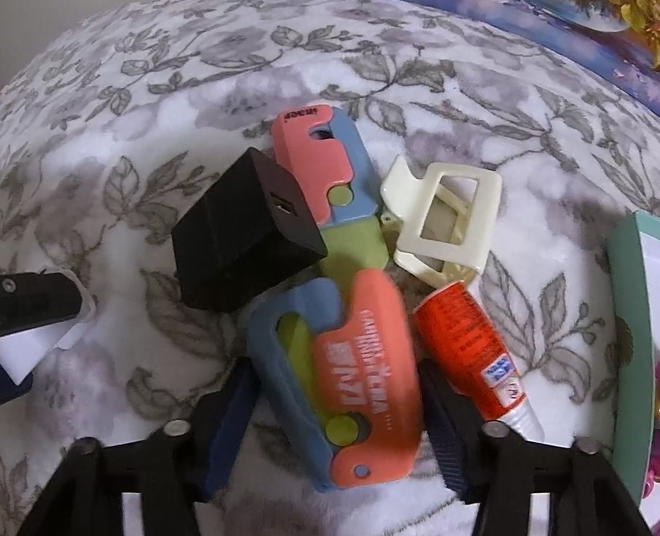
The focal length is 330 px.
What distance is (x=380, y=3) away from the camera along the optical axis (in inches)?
10.60

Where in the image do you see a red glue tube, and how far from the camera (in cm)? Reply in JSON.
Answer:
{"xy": [472, 350], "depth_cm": 10.5}

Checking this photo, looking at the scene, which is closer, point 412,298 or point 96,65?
point 412,298

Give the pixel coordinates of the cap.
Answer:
[30, 350]

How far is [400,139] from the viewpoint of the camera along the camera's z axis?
0.17 meters

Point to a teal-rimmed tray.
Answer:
(623, 275)

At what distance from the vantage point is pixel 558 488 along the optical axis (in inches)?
2.10

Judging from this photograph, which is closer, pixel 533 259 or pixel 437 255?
pixel 437 255

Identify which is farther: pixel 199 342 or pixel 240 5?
pixel 240 5

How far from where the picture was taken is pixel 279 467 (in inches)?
4.17

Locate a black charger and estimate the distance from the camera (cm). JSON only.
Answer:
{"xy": [246, 242], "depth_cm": 10.0}

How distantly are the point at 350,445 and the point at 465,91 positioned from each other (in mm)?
224

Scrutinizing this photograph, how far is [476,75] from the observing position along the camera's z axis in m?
0.19

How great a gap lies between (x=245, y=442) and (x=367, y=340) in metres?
0.06

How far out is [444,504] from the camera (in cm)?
9.8

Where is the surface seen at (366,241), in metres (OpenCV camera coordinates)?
(0.014, -0.010, 0.130)

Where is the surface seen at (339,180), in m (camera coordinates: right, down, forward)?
(0.004, -0.037, 0.136)

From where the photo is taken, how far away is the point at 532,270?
0.454ft

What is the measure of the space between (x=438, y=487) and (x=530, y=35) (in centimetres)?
41.7

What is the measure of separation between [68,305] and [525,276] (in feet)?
0.63

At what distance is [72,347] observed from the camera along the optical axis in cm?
12.3
